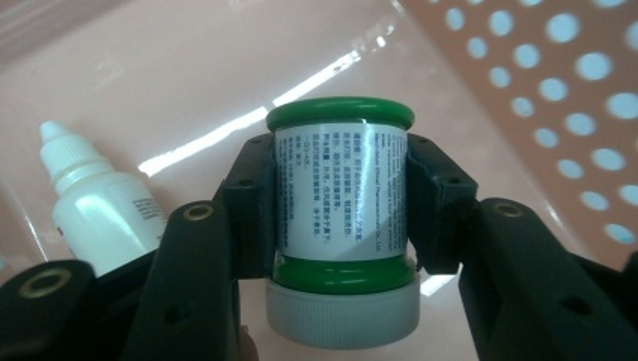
- Need the closer of the white dropper bottle at (97, 206) and the point at (265, 60) to the camera.
- the white dropper bottle at (97, 206)
- depth from camera for the small green jar at (340, 187)
Answer in m.
- 0.088 m
- Measure the white dropper bottle at (97, 206) to the small green jar at (340, 187), straight line. Answer in m.
- 0.083 m
- Please tell me the depth of the point at (91, 223) as seen from the camera. Answer in m.
- 0.106 m
- Which is closest to the camera between the point at (444, 245) and the point at (464, 128)?
- the point at (444, 245)
